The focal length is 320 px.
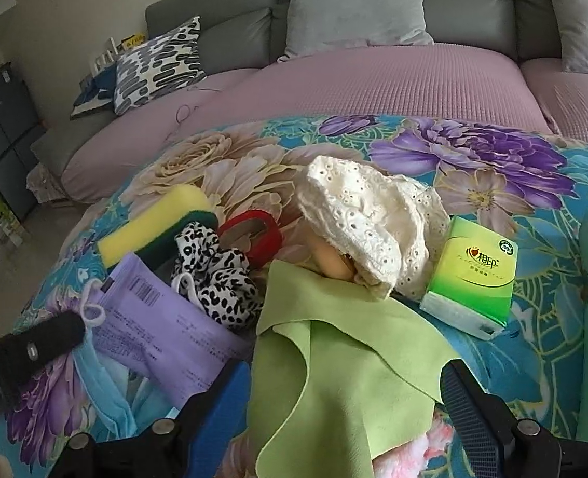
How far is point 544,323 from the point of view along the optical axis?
5.44 inches

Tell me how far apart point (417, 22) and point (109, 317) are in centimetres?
84.8

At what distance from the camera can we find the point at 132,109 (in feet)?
3.446

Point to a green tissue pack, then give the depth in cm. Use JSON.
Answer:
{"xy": [474, 273], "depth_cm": 15.0}

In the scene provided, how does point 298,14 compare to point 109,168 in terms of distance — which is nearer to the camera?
point 298,14

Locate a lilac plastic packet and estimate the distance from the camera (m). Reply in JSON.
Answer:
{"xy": [154, 321], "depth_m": 0.162}

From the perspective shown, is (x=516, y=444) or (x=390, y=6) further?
(x=390, y=6)

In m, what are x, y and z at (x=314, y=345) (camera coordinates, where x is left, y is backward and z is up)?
(-0.008, -0.126, -0.043)

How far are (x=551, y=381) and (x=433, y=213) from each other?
0.439ft

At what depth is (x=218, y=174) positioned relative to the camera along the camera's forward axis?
36.6 cm

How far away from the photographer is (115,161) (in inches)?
32.69

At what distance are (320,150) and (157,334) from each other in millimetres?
257

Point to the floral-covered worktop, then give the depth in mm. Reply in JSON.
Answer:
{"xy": [518, 160], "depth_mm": 246}

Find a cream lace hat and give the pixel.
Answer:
(373, 227)

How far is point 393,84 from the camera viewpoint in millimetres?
455

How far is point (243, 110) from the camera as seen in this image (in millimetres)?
560

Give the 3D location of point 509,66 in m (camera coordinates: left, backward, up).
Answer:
(-0.457, -0.522, 0.412)

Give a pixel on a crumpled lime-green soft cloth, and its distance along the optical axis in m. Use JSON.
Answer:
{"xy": [337, 378], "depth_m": 0.114}

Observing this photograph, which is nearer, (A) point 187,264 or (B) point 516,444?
(B) point 516,444

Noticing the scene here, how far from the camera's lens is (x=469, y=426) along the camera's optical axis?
2.75 inches

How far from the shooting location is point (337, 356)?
0.121 meters

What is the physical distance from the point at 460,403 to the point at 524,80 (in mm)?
768
